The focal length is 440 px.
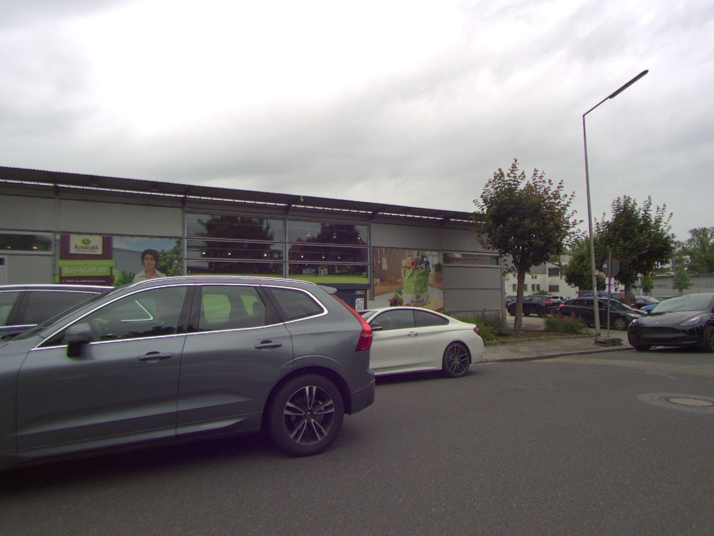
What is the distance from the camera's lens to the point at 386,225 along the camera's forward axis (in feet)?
62.8

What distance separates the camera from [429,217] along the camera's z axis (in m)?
20.2

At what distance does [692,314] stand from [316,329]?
12341mm

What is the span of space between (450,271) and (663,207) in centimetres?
1167

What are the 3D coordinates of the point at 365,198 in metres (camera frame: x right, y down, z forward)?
(0.33, -2.55, 17.03)

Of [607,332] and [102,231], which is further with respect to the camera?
[607,332]

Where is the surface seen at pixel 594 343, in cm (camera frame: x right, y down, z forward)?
(757, 232, 1454)

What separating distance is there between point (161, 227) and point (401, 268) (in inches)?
386

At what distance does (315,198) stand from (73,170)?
25.5ft

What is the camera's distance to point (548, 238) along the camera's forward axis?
56.8 feet

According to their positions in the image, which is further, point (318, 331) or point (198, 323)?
point (318, 331)

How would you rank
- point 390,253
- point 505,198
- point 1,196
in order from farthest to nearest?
point 390,253, point 505,198, point 1,196

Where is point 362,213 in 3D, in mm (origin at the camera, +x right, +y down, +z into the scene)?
(205, -2203, 18604)

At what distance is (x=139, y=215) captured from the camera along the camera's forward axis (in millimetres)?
14390

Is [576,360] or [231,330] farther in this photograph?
[576,360]

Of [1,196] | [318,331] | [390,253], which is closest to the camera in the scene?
[318,331]

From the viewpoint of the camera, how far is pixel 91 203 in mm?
13713

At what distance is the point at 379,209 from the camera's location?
59.2ft

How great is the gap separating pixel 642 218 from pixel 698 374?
62.4 feet

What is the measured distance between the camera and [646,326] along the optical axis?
12720mm

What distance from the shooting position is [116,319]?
355cm

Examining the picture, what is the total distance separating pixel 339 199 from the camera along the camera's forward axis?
55.7 ft

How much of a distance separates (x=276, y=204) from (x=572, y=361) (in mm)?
11001
